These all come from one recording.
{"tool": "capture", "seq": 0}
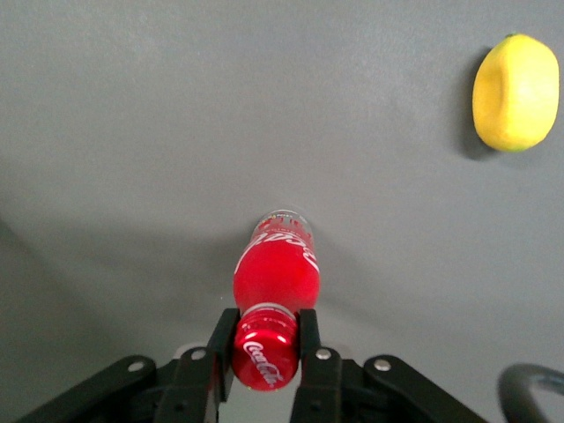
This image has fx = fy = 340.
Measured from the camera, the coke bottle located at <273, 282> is 166 millimetres away.
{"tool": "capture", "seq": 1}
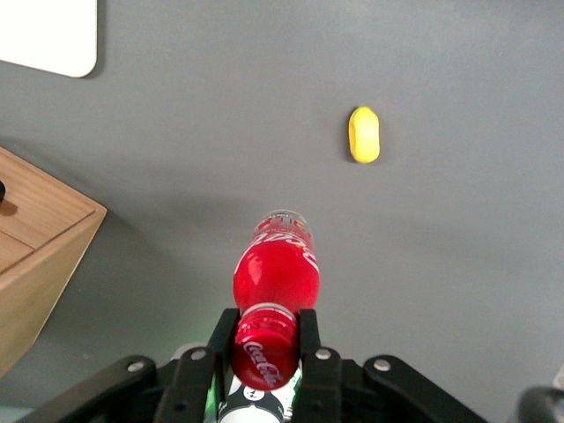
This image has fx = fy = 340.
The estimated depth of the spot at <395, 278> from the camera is 662 millimetres.
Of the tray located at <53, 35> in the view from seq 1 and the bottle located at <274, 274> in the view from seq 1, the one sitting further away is the tray.
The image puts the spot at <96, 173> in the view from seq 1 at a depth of 564 millimetres.
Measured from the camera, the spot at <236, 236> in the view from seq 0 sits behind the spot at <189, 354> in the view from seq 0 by 198 millimetres.
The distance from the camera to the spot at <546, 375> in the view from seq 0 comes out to 331 millimetres.
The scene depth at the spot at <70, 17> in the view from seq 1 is 472 millimetres.
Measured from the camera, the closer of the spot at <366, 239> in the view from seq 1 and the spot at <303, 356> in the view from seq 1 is the spot at <303, 356> in the view from seq 1.
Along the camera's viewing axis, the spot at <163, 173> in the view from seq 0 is 296 millimetres out.
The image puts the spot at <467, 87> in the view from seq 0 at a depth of 281 millimetres.
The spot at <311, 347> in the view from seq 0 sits 115 millimetres from the camera.
